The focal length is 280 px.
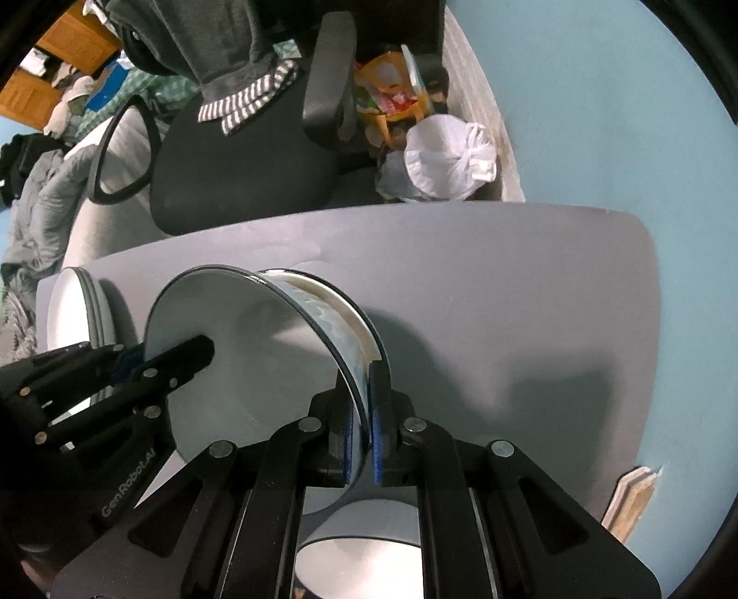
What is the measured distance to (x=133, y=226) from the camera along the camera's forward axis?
75.8cm

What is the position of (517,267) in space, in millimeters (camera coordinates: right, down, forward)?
(106, -21, 167)

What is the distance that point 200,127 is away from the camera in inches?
18.63

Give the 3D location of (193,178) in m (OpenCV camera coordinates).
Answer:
(-0.339, -0.247, 0.471)

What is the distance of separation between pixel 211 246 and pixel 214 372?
0.115 metres

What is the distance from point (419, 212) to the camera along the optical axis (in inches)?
7.03

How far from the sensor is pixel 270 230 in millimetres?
198

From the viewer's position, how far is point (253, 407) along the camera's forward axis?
14.7 cm

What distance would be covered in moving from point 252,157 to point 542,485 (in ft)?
1.845

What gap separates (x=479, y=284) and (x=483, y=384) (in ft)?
0.221

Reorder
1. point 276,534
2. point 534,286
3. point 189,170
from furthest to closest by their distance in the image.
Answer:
point 189,170 > point 534,286 > point 276,534

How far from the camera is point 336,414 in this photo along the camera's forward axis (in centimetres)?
8.2

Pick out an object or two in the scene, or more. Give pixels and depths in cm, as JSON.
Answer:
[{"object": "deep bowl", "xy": [258, 350], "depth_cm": 14.6}]

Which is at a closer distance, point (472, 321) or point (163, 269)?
point (472, 321)

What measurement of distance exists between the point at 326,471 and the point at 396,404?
0.036 m

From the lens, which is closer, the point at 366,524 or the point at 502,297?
the point at 366,524

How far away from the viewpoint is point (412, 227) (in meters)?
0.179

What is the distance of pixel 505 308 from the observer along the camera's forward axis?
0.168m
